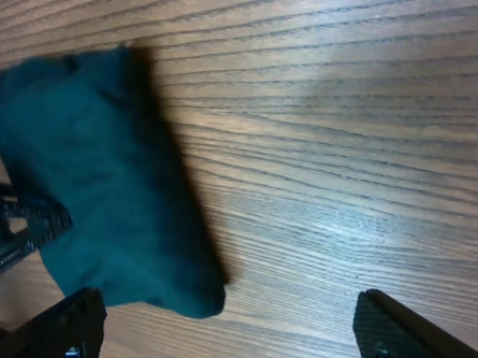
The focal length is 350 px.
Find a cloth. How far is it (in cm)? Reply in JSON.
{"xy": [80, 132], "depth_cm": 22.4}
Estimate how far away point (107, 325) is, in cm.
38.8
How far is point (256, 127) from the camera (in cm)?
20.8
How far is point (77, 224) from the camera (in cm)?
25.8
